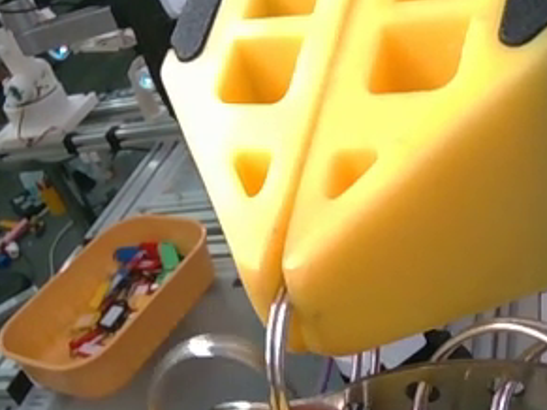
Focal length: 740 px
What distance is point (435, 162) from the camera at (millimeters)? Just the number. 71
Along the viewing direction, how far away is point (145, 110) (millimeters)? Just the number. 1314
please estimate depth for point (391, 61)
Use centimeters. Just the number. 8.3
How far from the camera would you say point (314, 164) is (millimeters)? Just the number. 79
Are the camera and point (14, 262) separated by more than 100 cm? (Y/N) Y.
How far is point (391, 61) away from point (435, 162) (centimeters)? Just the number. 1.7
